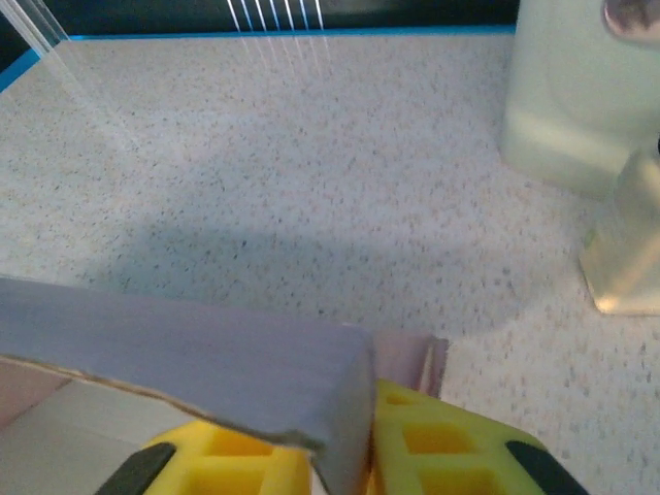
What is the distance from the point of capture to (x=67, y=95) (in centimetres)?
46.4

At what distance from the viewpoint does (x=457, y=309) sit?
8.86 inches

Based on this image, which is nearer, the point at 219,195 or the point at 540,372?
the point at 540,372

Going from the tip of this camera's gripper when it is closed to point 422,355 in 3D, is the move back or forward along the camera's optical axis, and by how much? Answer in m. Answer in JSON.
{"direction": "forward", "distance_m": 0.114}

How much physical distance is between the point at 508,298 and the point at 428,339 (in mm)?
51

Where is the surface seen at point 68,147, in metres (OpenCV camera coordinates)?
(-0.262, -0.103, 0.398)

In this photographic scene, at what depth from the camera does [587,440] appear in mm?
178

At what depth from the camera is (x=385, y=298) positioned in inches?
9.35

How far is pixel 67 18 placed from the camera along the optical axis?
56.6 cm

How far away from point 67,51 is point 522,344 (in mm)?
643

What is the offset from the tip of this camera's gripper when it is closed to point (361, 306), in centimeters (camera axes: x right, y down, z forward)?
(1.6, -0.2, 14.4)

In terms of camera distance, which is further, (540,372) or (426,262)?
(426,262)

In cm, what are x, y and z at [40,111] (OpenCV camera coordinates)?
(-33.0, -15.9, 45.3)

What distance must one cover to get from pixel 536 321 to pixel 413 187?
119mm

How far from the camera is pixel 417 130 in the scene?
314mm

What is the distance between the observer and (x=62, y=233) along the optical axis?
0.327 m

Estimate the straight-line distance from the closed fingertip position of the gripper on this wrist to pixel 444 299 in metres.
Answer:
0.151

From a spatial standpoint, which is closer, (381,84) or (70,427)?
(70,427)

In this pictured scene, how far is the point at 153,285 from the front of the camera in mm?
277

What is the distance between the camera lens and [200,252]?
0.286 m

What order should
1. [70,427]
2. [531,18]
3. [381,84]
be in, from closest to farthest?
1. [531,18]
2. [70,427]
3. [381,84]

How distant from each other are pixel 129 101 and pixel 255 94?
0.147m

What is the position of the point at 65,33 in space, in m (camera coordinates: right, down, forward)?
(-0.391, -0.320, 0.586)

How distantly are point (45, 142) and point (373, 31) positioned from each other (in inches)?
14.15

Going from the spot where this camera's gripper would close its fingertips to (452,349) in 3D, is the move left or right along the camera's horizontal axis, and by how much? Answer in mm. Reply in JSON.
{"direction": "right", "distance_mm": 63}

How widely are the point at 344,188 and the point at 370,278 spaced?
3.12 inches

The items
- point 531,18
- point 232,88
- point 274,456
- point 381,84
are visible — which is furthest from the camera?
point 232,88
